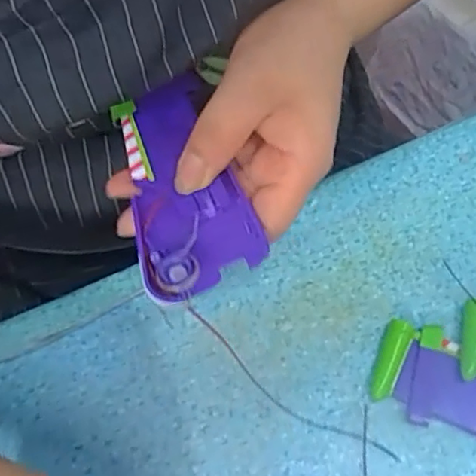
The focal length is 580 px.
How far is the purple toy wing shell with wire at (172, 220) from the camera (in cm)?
26.7
